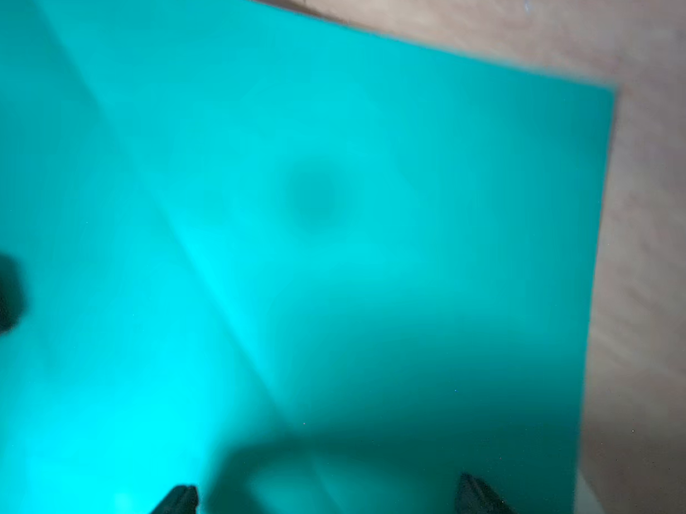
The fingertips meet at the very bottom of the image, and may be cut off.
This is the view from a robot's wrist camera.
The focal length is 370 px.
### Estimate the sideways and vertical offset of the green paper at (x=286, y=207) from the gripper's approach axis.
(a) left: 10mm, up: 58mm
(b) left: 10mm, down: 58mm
a

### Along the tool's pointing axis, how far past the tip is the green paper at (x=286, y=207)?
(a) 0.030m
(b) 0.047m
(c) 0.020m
b

